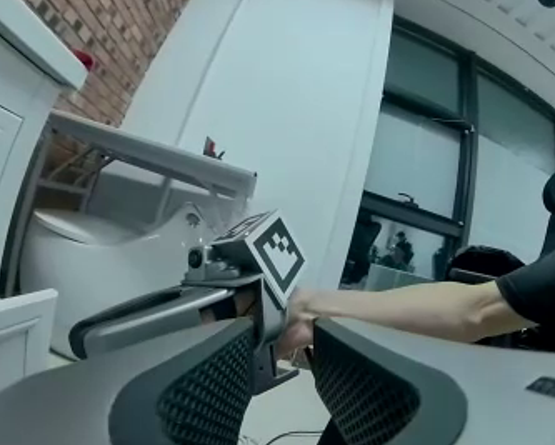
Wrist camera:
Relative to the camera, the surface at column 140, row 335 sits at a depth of 5.1 inches.
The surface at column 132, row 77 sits 43.0 inches from the camera.
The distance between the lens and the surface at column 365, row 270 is 58.3 inches.
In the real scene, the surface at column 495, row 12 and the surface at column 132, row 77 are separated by 105.0 inches, point to point.
